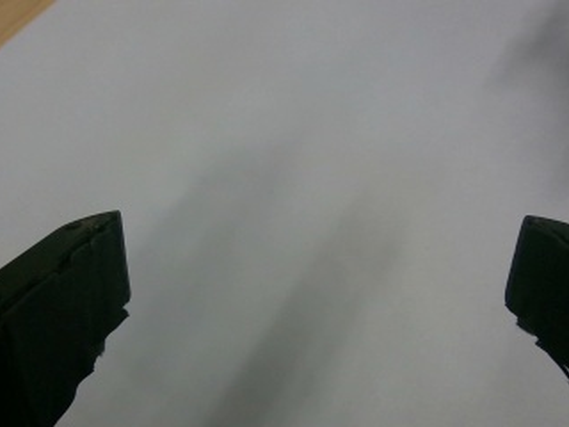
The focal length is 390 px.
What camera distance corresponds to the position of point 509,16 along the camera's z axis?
29.2cm

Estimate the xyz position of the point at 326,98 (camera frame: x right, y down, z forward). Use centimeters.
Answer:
(2.9, -7.9, 26.6)

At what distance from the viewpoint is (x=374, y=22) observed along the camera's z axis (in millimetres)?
292

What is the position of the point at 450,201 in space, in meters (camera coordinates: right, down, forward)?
(0.102, -0.007, 0.237)

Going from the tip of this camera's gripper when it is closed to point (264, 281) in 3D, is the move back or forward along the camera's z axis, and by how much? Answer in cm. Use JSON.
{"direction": "forward", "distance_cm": 10.6}

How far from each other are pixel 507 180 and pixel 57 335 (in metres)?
0.25

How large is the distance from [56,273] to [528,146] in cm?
27.6

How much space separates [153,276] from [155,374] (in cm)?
5.3

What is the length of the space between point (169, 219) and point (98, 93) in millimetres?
114

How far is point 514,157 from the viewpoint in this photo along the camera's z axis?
248 millimetres

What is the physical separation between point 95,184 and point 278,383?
165 mm

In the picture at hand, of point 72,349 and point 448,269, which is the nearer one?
point 72,349

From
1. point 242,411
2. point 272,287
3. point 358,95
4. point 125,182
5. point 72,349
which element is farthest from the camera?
point 358,95

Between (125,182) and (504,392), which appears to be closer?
(504,392)

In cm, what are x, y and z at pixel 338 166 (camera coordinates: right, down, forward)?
(3.4, -3.0, 24.7)

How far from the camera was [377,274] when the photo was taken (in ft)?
0.72

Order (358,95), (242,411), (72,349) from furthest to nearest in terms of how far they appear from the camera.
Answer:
(358,95)
(242,411)
(72,349)

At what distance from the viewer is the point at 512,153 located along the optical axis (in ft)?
0.81

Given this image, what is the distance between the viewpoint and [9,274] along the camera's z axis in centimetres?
6.4

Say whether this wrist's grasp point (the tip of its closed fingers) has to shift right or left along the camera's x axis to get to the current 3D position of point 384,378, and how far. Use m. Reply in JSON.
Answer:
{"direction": "right", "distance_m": 0.044}

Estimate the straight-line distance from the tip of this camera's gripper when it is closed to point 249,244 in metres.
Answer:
0.12

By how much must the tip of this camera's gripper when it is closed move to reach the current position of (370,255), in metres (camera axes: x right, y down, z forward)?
(0.041, 0.017, 0.111)

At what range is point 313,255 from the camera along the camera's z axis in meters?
0.23

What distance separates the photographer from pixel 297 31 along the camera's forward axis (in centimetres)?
29.0

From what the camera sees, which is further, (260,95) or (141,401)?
(260,95)

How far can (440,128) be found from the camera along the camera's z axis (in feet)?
0.84

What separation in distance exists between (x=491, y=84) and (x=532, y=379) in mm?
190
